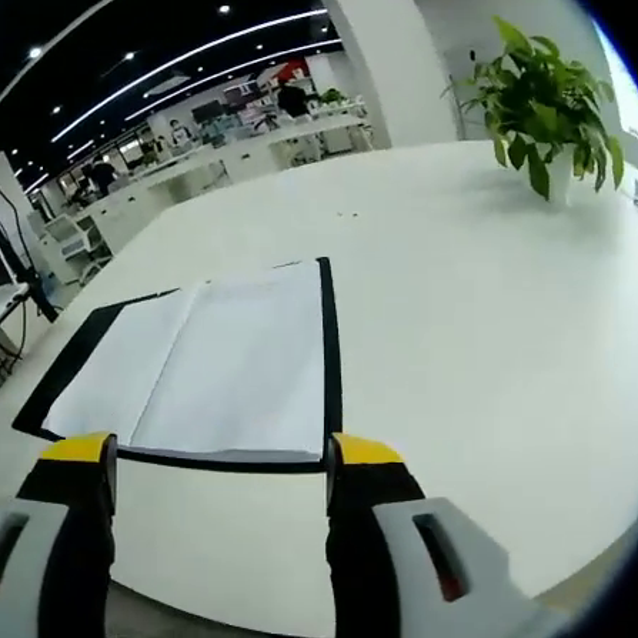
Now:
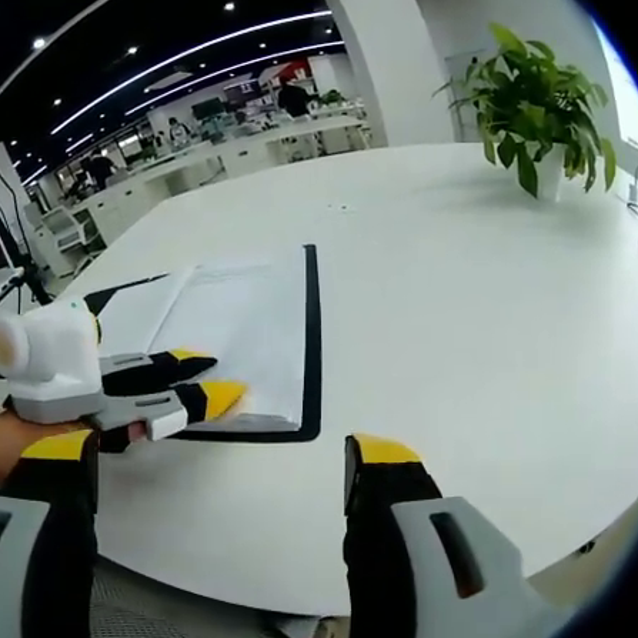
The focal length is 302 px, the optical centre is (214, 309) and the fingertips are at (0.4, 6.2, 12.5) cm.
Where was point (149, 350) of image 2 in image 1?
[161, 373]
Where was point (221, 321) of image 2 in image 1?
[236, 343]
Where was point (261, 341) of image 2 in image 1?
[277, 365]
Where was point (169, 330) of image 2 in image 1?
[181, 351]
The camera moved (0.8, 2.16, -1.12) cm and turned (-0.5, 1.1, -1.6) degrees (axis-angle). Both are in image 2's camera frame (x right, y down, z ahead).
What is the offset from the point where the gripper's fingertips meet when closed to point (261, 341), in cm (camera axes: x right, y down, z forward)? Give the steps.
In image 1: (277, 365)
Lens distortion: small
Without the rotation = (277, 365) rotated by (0.5, -1.1, 1.6) degrees = (269, 364)
Parallax in y = 364 - 341 = 23 px
Pixels from centre = 364 - 309 = 55 px
Depth = (focal length × move down - pixels from centre × move ahead) / parallax = (302 × 2.16 - 55 × (-1.12)) / 23 = (652.32 - (-61.6)) / 23 = 713.92 / 23 = 31.0 cm
Right of the camera = (x - centre x) × depth / focal length = (261 - 214) × 31.0 / 302 = 4.8 cm
Down from the camera = (y - centre y) × depth / focal length = (341 - 309) × 31.0 / 302 = 3.3 cm
From the fingertips = (right, down, depth) - fingertips = (4.8, 3.3, 31.0) - (0.4, 6.2, 12.5) = (4.4, -2.9, 18.5) cm
Would the fingertips close on that exact spot? no
